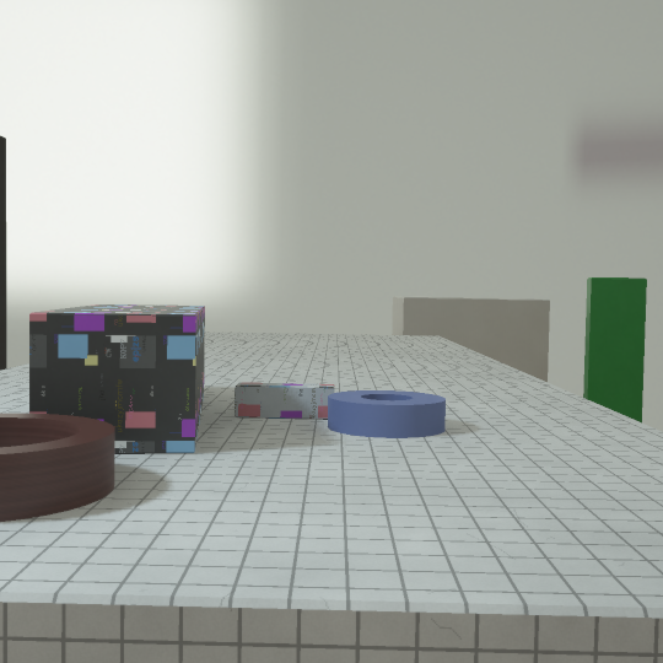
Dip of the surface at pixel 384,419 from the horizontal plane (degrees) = 90
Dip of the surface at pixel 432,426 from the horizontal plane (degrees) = 90
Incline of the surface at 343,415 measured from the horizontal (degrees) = 90
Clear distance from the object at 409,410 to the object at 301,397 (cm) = 0.7
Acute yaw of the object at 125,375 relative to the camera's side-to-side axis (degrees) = 83
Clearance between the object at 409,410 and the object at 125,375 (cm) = 7.8
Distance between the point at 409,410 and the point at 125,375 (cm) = 16.3
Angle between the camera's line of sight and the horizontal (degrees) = 3
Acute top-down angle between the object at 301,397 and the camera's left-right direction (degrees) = 1
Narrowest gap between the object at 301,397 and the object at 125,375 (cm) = 2.2
